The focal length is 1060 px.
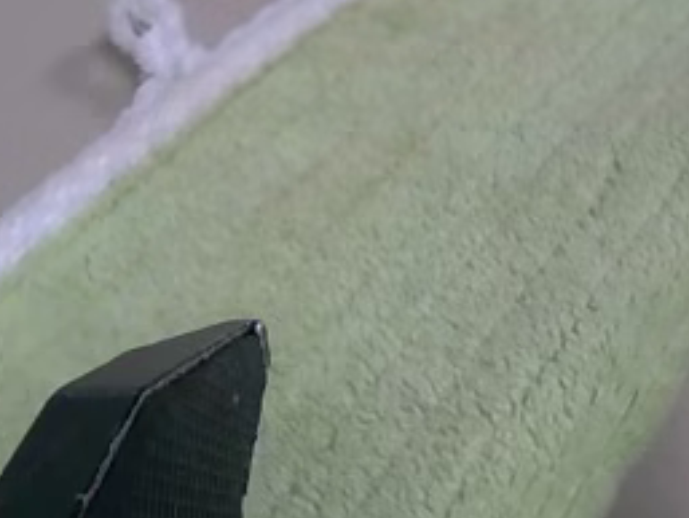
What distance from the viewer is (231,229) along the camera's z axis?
182mm

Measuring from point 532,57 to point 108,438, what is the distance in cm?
14.9

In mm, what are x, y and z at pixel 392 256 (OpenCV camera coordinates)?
(8, 0, 169)

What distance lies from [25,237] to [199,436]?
0.11m

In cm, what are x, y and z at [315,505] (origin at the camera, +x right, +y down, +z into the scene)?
(-0.4, 3.2, 14.0)

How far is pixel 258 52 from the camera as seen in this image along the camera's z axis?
8.55 inches

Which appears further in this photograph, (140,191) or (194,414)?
(140,191)

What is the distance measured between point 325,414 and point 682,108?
90 mm

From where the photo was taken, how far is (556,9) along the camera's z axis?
0.703 ft

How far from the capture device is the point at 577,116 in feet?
0.62

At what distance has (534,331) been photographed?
0.16 m

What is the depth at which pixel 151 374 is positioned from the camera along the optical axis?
0.279ft

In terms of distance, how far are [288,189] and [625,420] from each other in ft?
0.23

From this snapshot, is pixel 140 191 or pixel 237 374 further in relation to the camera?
pixel 140 191

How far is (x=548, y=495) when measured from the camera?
0.464 feet

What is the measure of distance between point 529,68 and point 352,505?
0.323ft

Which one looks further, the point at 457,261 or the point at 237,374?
the point at 457,261

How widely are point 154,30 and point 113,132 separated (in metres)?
0.04

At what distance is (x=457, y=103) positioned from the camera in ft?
0.64

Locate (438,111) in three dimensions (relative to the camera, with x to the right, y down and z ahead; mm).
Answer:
(17, -27, 195)

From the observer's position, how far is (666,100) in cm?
19.0
